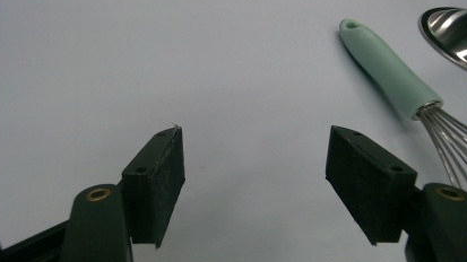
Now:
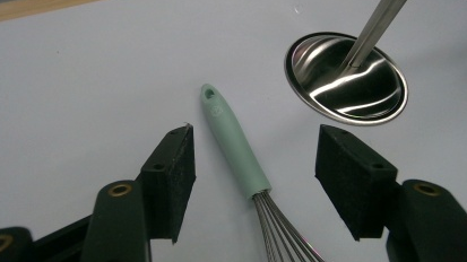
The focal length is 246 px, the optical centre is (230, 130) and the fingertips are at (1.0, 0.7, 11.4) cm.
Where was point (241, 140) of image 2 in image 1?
[394, 58]
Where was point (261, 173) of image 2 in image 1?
[425, 87]
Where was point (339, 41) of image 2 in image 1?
out of view
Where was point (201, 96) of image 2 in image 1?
[341, 27]
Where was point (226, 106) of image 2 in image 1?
[373, 33]
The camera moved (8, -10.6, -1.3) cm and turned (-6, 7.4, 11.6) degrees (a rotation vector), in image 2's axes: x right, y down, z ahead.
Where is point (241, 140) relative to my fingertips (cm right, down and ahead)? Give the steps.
Same point in image 1: (394, 58)
Lens distortion: small
Corrected for the turn = (394, 58) rotated by (6, -7.4, -11.6) degrees = (338, 7)
Parallax in y = 7 - 140 = -133 px
Pixels from centre = 7 - 130 = -123 px
Depth = (focal length * move down - pixels from centre * move ahead) / parallax = (246 * (-10.6) - (-123) * (-1.3)) / (-133) = (-2607.6 - 159.9) / (-133) = -2767.5 / (-133) = 20.8 cm
Right of the camera = (x - centre x) * depth / focal length = (241 - 230) * 20.8 / 246 = 0.9 cm
Down from the camera = (y - centre y) * depth / focal length = (140 - 130) * 20.8 / 246 = 0.8 cm
From the fingertips = (right, down, depth) - fingertips = (0.9, 0.8, 20.8) - (1.0, 0.7, 11.4) = (-0.1, 0.1, 9.4) cm
Between the fingers? no
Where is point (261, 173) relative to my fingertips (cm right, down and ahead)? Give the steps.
Same point in image 1: (425, 87)
Lens distortion: small
Corrected for the turn = (425, 87) rotated by (6, -7.4, -11.6) degrees = (369, 31)
Parallax in y = 31 - 173 = -142 px
Pixels from centre = 31 - 130 = -99 px
Depth = (focal length * move down - pixels from centre * move ahead) / parallax = (246 * (-10.6) - (-99) * (-1.3)) / (-142) = (-2607.6 - 128.7) / (-142) = -2736.3 / (-142) = 19.3 cm
Right of the camera = (x - centre x) * depth / focal length = (261 - 230) * 19.3 / 246 = 2.4 cm
Down from the camera = (y - centre y) * depth / focal length = (173 - 130) * 19.3 / 246 = 3.4 cm
From the fingertips = (right, down, depth) - fingertips = (2.4, 3.4, 19.3) - (1.0, 0.7, 11.4) = (1.4, 2.7, 7.9) cm
Between the fingers? no
